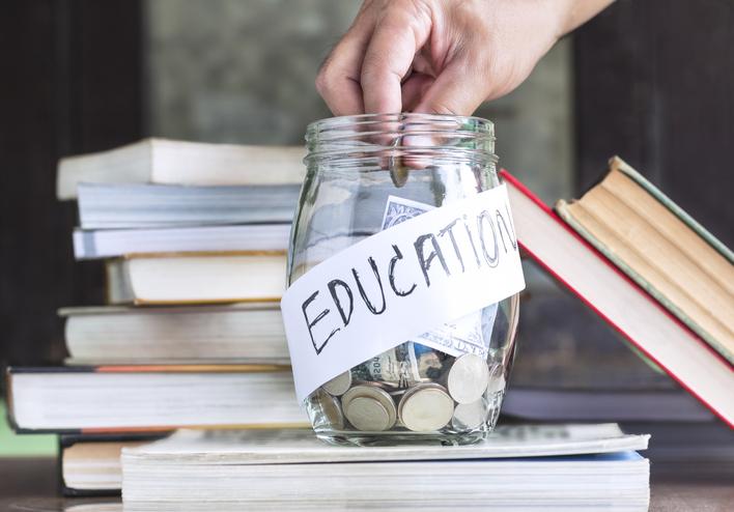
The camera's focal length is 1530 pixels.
Width across the glass jar seen at column 357, row 216, please. A rough figure will do. -> The width of the glass jar seen at column 357, row 216 is 0.10 m.
Would the coin seen at column 426, row 408 make it through a 0.01 m-wide passage? Return a boolean. -> False
From end to end, how long is the glass jar seen at column 357, row 216? A rough figure will do. -> Along its longest axis, the glass jar seen at column 357, row 216 measures 0.14 m.
